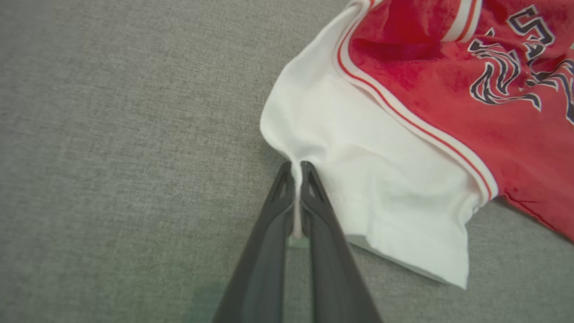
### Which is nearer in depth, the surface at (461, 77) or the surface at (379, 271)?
The surface at (379, 271) is the nearer one.

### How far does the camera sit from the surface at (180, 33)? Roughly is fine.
Maybe 5 inches.

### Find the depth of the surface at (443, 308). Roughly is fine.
The depth is 4 inches.

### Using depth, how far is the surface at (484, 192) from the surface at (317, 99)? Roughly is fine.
About 4 inches, straight-line.

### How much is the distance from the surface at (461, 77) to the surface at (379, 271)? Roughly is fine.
6 inches or so.

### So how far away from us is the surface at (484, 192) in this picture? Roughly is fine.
Close to 5 inches.

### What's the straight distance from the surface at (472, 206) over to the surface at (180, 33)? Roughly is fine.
7 inches

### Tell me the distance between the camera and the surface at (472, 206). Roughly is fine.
It's roughly 5 inches from the lens.

